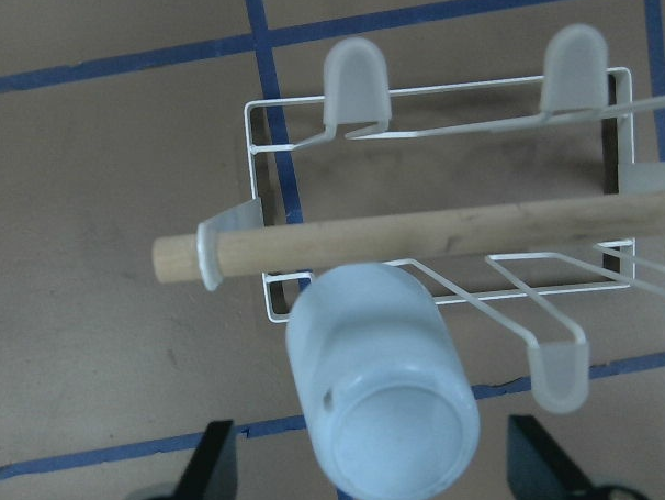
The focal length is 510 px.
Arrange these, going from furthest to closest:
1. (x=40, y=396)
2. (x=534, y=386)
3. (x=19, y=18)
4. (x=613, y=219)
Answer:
1. (x=40, y=396)
2. (x=19, y=18)
3. (x=534, y=386)
4. (x=613, y=219)

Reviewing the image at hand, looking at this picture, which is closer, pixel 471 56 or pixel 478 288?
pixel 471 56

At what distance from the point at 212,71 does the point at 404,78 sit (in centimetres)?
11.6

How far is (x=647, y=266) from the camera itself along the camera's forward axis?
301 mm

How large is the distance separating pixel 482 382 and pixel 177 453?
208 mm

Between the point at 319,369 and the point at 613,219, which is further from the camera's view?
the point at 319,369

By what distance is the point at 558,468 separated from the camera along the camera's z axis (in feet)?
0.389

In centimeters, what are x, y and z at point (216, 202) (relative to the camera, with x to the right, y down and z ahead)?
(-7.2, -2.9, 31.6)

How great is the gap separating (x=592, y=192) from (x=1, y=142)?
0.368 m

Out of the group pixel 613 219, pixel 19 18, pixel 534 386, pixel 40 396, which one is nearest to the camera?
pixel 613 219

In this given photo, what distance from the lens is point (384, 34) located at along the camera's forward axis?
1.003 feet

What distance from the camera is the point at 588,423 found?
34.4 cm

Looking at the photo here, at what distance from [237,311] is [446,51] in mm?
207

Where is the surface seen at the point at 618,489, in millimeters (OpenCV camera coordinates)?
(61, 51, 107)

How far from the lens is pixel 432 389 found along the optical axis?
6.25 inches

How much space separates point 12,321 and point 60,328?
0.100ft

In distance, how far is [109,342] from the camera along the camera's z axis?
1.071 ft

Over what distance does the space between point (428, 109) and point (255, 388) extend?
0.687 feet

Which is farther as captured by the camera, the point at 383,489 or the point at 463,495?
the point at 463,495

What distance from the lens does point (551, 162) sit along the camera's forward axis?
12.55 inches

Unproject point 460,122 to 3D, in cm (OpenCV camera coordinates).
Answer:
(7.9, -7.9, 31.4)

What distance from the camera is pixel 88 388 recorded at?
330 millimetres

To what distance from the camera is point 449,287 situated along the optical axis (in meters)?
0.327
